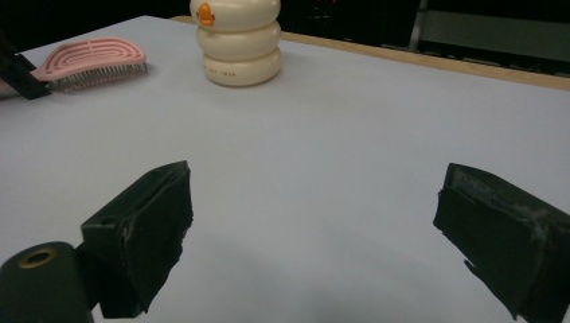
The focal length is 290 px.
The camera sees point (54,113) at a depth of 12.7 in.
The camera is separated from the brush at (90,57) by 14.5 in.
The range from the camera to the pot at (241,41) is 12.5 in.
Depth comparison of point (100,45) and point (377,116): the farther is point (100,45).
